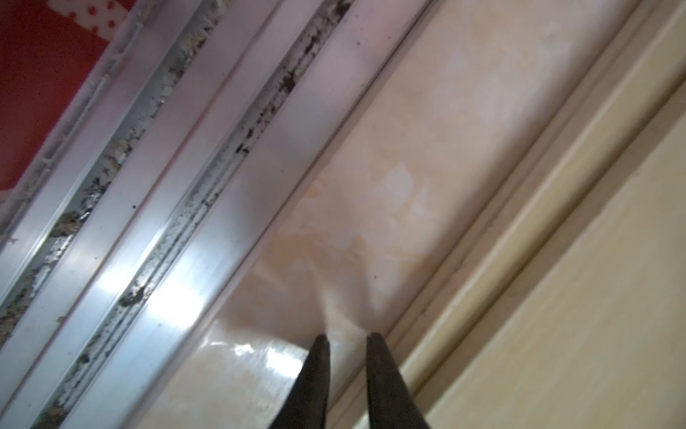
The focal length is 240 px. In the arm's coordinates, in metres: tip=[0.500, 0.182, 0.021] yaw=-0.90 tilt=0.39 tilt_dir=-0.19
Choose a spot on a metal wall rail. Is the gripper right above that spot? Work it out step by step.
Metal wall rail: pixel (141, 163)
Spot straight below the gripper: (343, 341)
Gap right in the image ≈ -0.078 m
Gap up in the image ≈ 0.067 m
Image right, in the arm's axes = (cos(yaw), sin(yaw)) = (cos(-0.90), sin(-0.90)) = (0.622, -0.783)
Image up, in the arm's axes = (-sin(yaw), cos(yaw)) = (0.783, 0.622)
Move = gap right * image right + gap up * image up = -0.078 * (0.622, -0.783) + 0.067 * (0.783, 0.622) = (0.004, 0.103) m
New position = tip + move = (0.500, 0.182) + (0.004, 0.103) = (0.504, 0.285) m
Distance to move = sqrt(0.004^2 + 0.103^2) = 0.103 m
Lined up (within 0.02 m)? 0.103 >= 0.02, so no
